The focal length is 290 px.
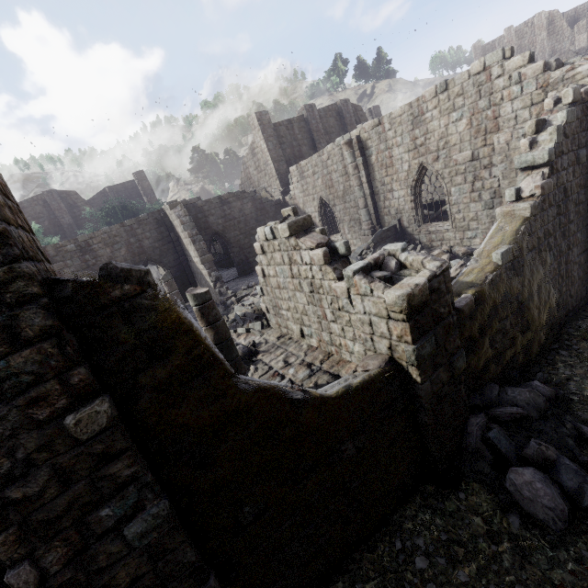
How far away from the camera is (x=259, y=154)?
1024 inches

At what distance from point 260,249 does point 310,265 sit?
2.52 m

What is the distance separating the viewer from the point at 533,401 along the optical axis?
6613mm

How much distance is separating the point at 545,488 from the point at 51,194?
4646cm

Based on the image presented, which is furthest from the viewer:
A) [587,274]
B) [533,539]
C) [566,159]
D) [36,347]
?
[587,274]

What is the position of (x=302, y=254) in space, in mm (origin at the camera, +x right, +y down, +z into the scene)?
(226, -1036, 7621)

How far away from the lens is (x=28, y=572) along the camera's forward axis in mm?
2770

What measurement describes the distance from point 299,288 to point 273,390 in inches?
179

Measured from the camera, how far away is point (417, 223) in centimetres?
1562

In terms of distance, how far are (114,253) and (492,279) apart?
21.4 metres

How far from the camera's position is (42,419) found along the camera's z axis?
2756mm

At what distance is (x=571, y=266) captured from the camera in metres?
9.46

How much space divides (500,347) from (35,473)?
9.11 meters

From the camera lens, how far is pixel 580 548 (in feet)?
15.2

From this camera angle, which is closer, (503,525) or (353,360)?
(503,525)

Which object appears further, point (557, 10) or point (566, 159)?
point (557, 10)

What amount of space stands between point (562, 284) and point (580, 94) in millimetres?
5391

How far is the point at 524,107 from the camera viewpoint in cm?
1026

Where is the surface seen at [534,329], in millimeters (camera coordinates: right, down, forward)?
(6735, 992, 8242)

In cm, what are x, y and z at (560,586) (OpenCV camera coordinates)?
(389, 427, 429)

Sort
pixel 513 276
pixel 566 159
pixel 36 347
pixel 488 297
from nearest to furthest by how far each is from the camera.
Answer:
pixel 36 347, pixel 488 297, pixel 513 276, pixel 566 159

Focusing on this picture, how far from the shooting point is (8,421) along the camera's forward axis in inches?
104

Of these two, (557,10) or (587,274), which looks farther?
(557,10)
